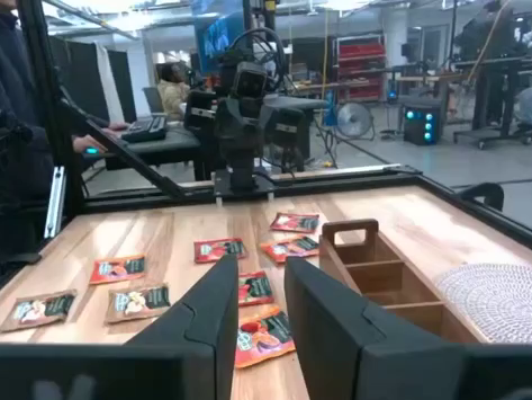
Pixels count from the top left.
The remaining forward travel before the fingers are even with the sachet located at <260, 336> is 201 mm.
